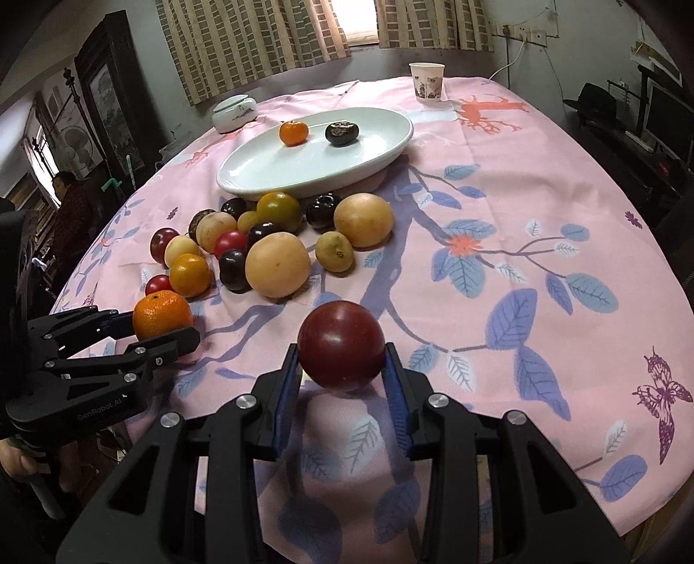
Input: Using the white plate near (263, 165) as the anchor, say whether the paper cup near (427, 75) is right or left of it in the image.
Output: right
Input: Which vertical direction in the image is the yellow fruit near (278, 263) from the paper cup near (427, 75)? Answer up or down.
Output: down
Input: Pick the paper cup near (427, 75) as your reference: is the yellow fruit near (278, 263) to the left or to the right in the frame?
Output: left
